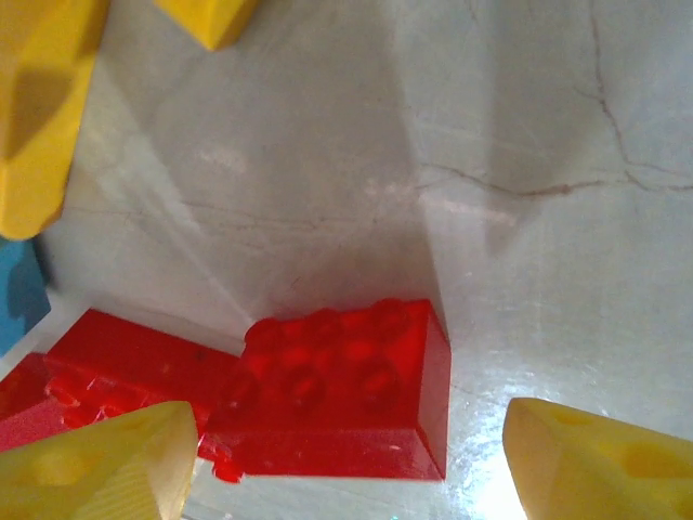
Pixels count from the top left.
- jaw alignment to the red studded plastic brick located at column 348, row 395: 0.000 metres to the left; 0.013 metres up
